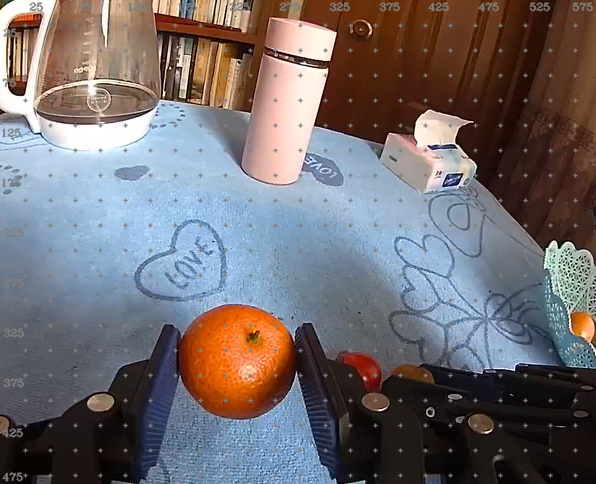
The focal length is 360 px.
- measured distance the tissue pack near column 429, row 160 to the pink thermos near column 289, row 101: 21.7 cm
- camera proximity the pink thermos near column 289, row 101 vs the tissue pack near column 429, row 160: the pink thermos
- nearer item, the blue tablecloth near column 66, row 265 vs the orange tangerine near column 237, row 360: the orange tangerine
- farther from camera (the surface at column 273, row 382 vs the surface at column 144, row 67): the surface at column 144, row 67
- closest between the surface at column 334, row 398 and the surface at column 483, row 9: the surface at column 334, row 398
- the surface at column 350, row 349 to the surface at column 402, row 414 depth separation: 14.2 cm
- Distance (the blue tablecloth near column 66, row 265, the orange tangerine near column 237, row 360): 15.8 cm
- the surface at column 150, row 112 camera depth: 35.5 cm
